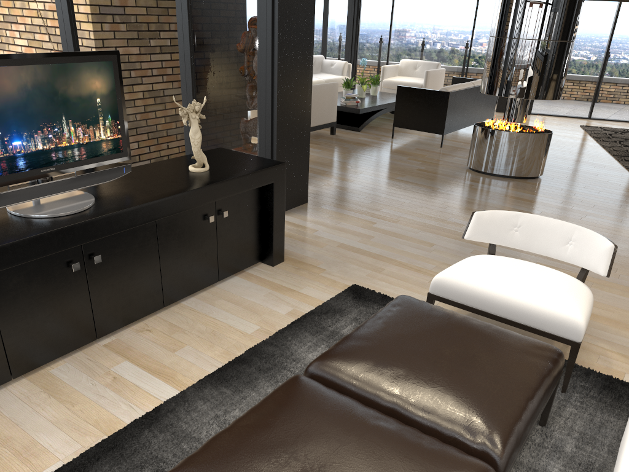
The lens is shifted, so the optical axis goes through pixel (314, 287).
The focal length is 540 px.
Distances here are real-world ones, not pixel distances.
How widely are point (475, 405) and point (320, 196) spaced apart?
382 centimetres

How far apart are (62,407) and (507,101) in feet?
18.8

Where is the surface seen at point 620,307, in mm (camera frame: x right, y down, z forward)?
(2036, 131, 3612)

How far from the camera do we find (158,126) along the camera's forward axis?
12.2 ft

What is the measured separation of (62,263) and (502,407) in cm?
210

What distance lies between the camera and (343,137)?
803cm

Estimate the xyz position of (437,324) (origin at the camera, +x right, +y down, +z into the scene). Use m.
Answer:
(0.54, 0.16, 2.37)

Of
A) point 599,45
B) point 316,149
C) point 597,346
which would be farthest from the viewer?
point 599,45

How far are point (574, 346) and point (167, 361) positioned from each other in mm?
2046

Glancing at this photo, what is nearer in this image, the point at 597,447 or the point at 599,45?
the point at 597,447

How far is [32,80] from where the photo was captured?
248cm

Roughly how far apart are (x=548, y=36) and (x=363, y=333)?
492 cm

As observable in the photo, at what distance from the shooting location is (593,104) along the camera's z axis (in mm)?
10344

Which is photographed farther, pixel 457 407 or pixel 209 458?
pixel 457 407

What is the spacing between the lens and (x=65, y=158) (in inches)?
107

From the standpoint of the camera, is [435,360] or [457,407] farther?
[435,360]

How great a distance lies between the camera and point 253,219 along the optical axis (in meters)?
3.73

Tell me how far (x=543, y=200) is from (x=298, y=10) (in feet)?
10.3

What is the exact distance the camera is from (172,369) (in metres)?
2.79

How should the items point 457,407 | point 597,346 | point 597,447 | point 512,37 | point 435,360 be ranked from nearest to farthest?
point 457,407 < point 435,360 < point 597,447 < point 597,346 < point 512,37

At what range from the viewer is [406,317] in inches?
95.2

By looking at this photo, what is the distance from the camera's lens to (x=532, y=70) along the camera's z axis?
5827 millimetres

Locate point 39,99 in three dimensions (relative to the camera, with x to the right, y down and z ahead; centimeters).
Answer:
(-128, -88, 253)
